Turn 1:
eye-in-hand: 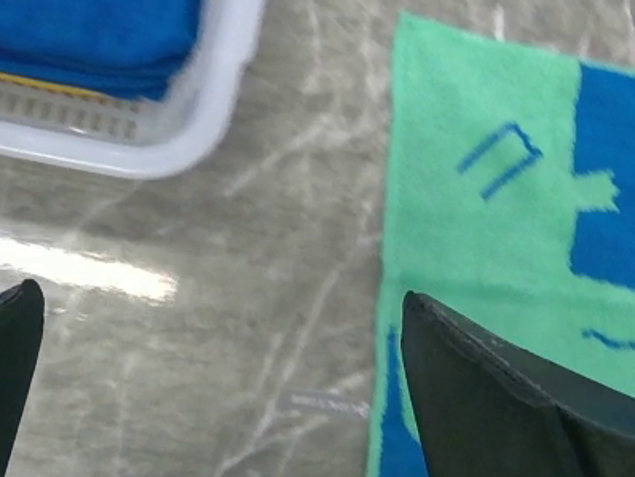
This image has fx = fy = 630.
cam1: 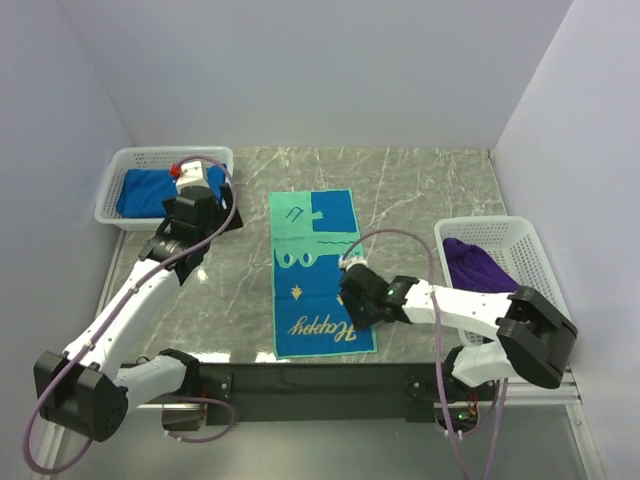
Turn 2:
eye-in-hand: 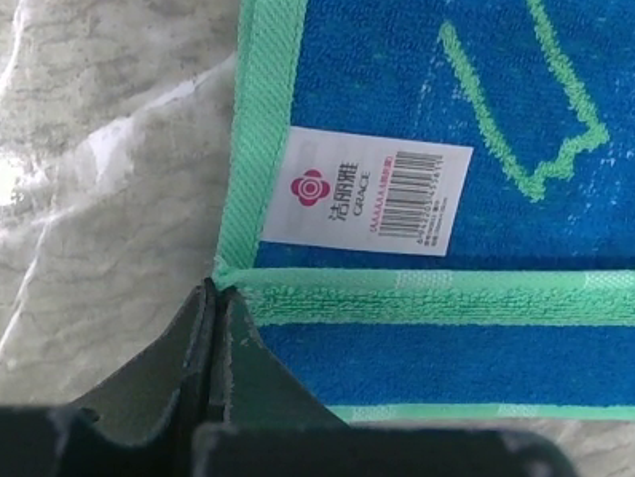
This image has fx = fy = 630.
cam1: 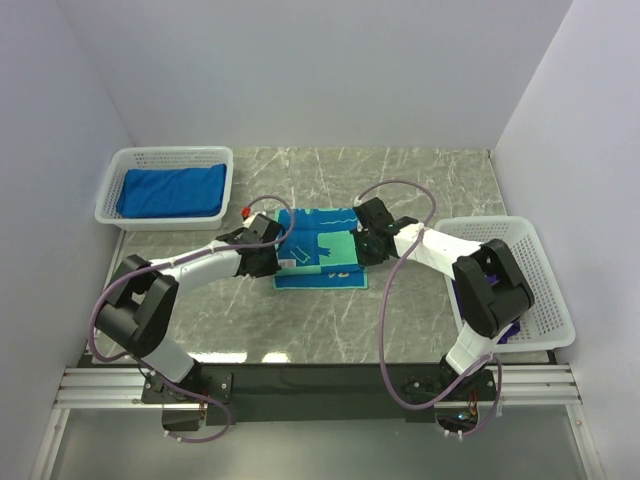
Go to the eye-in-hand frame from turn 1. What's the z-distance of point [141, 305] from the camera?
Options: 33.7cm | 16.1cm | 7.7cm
33.7cm
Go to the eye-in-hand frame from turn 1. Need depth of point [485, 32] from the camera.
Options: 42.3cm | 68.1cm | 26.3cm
42.3cm
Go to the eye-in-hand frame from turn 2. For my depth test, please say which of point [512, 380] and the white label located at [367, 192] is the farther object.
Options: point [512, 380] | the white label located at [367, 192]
point [512, 380]
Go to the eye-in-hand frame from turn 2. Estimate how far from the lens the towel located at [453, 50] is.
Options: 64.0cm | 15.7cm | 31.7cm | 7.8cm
15.7cm
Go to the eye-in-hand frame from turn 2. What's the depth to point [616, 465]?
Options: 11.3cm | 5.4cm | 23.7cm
23.7cm
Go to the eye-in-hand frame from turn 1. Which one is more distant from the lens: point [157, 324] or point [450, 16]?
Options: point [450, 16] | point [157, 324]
point [450, 16]
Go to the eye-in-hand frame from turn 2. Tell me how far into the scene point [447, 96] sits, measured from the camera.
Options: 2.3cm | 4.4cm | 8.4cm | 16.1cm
16.1cm
